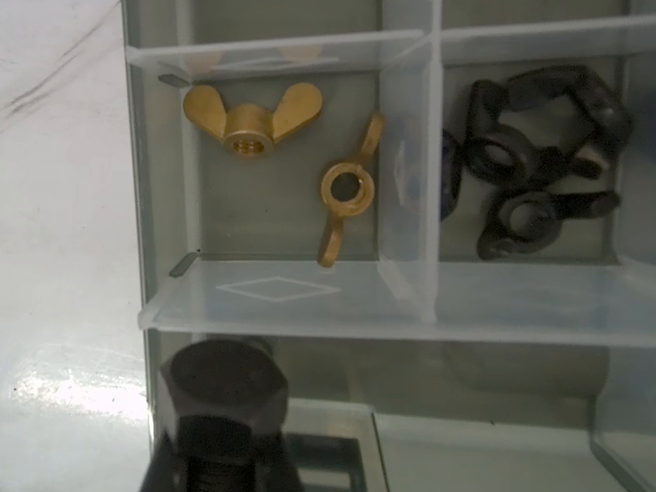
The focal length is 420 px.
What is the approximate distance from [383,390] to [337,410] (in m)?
0.02

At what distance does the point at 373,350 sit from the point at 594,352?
71 mm

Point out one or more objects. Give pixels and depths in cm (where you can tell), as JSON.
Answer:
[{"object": "flat clear divider", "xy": [507, 308]}, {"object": "brass wing nuts", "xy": [250, 116], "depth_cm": 12.9}]

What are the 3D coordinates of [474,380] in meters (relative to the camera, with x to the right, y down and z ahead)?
(0.049, 0.044, 0.176)

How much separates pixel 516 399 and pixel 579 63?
4.28 inches

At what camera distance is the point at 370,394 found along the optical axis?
0.17 metres

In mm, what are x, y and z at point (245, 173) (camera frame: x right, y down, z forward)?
(-31, -25, 152)

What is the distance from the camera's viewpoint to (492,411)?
0.589 feet

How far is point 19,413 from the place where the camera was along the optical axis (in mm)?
174

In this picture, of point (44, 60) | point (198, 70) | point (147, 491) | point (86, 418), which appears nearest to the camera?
point (147, 491)

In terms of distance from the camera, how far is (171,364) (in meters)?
0.08

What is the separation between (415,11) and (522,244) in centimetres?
8.5

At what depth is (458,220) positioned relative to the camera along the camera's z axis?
0.16 metres

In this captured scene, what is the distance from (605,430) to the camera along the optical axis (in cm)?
17.8

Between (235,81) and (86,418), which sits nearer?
(235,81)

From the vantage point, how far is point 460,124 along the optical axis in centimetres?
15.3

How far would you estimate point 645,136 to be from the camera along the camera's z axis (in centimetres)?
15.0
